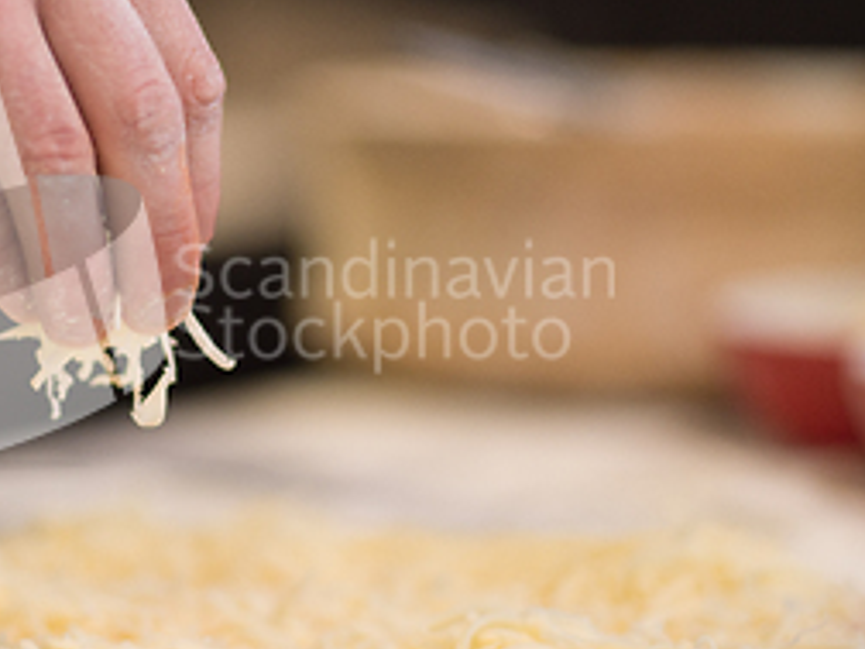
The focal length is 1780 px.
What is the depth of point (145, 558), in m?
0.518
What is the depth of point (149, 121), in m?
0.366
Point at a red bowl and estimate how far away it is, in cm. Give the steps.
Location: (801, 348)
Endpoints: (780, 437), (815, 272)
Apparent span = √((815 - 780)² + (437 - 272)²) = 169 px
Physical span ≈ 6.2 cm
Depth = focal length × physical span / apparent span = 1780 × 6.2 / 169 = 65.3 cm
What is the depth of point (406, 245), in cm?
75.1
